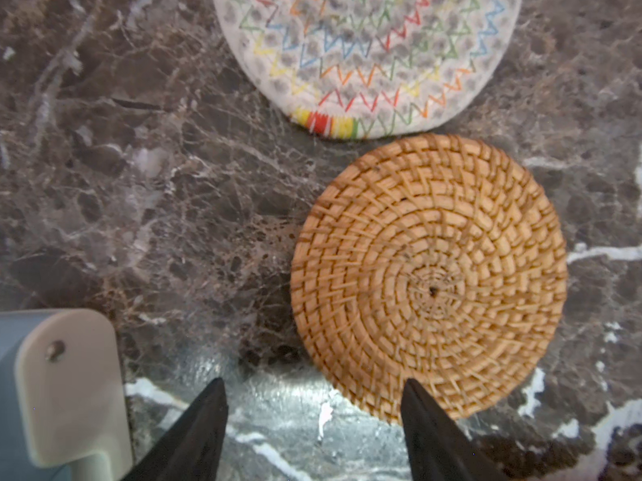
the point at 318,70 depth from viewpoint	0.09 metres.
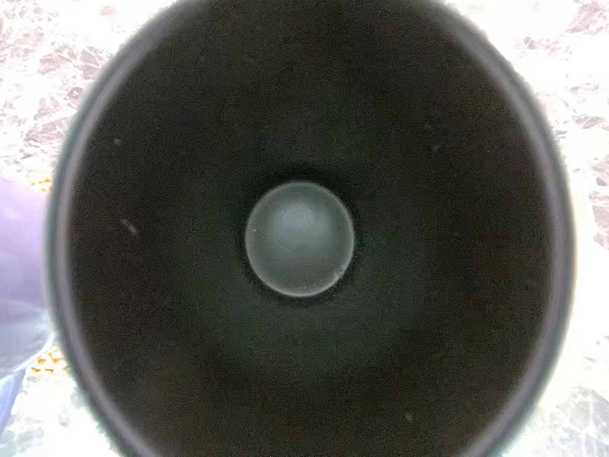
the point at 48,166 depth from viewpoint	0.15 metres.
